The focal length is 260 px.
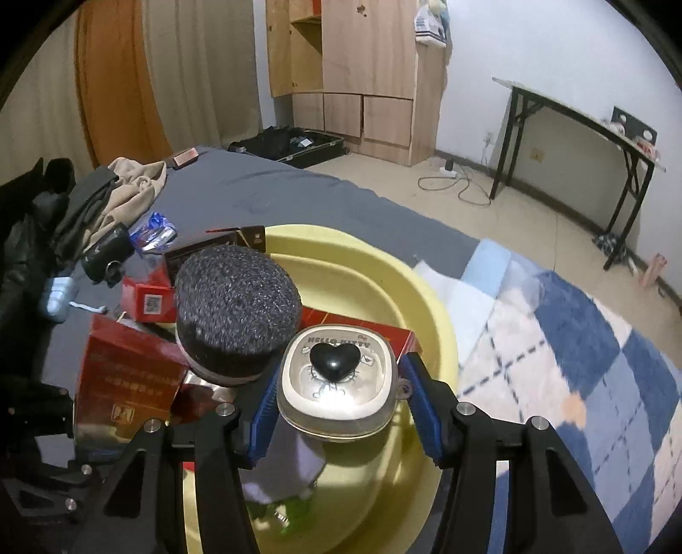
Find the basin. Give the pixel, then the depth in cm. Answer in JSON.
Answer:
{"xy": [384, 277], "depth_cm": 19.8}

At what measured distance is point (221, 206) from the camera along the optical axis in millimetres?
343

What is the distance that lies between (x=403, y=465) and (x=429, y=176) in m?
1.723

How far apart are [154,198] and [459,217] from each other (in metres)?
1.275

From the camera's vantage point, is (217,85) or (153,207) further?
(217,85)

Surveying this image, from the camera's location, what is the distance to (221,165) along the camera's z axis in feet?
1.485

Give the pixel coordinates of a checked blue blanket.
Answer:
(576, 362)

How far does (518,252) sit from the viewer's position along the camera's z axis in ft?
3.417

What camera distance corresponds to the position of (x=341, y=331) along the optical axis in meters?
0.114

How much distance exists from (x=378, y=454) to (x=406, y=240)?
0.212 metres

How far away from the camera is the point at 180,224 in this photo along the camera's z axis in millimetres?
326

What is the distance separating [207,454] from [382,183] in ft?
5.160

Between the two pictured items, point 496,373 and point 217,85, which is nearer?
point 496,373

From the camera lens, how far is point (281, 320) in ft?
0.447

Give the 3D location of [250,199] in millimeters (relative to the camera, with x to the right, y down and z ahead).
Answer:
(-136, -129, 347)

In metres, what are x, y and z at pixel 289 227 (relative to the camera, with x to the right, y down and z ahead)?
(-0.049, -0.055, 0.228)

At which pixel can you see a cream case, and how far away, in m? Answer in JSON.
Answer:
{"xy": [337, 384], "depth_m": 0.096}

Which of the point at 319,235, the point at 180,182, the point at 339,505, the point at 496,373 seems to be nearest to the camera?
the point at 339,505

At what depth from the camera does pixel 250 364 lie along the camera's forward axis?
0.124 meters

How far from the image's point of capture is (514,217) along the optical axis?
4.078 ft
